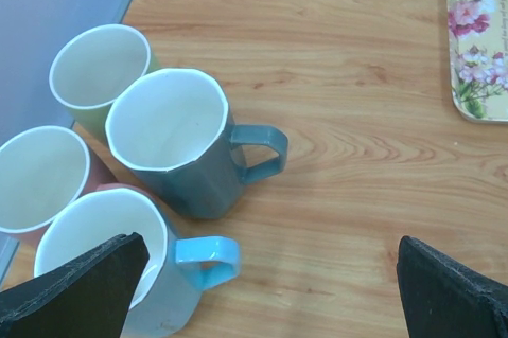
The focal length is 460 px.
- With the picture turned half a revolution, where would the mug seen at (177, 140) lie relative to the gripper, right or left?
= right
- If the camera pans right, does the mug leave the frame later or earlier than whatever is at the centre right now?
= earlier
